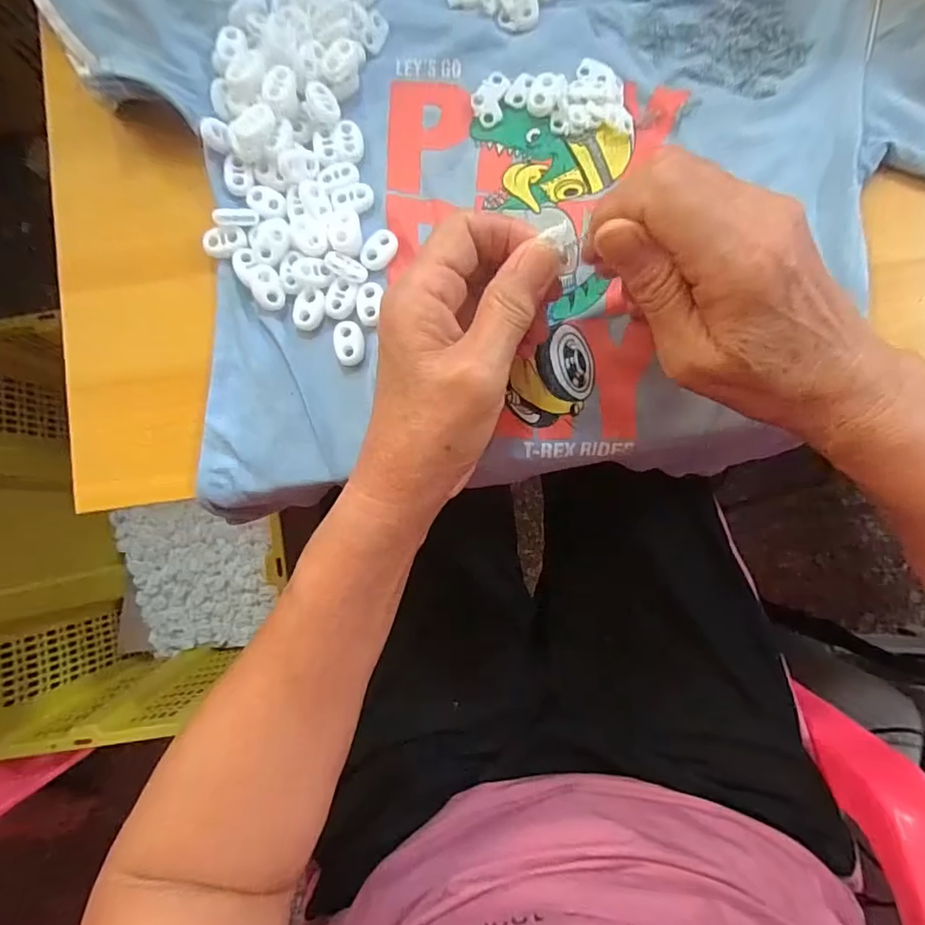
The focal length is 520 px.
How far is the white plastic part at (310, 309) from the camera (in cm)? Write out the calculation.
Endpoints: (308, 287), (308, 332)
Actual span ≈ 2.3 cm
Apparent span = 332 − 287 = 45 px
Distance from the camera = focal length × actual span ÷ apparent span = 520 × 2.3 ÷ 45 = 26.6 cm
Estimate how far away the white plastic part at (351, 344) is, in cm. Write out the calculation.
Endpoints: (349, 320), (349, 367)
Actual span ≈ 2.5 cm
Apparent span = 367 − 320 = 47 px
Distance from the camera = focal length × actual span ÷ apparent span = 520 × 2.5 ÷ 47 = 27.7 cm
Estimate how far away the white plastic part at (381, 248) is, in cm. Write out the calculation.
Endpoints: (393, 233), (365, 267)
Actual span ≈ 2.3 cm
Apparent span = √((393 − 365)² + (267 − 233)²) = 44 px
Distance from the camera = focal length × actual span ÷ apparent span = 520 × 2.3 ÷ 44 = 27.2 cm
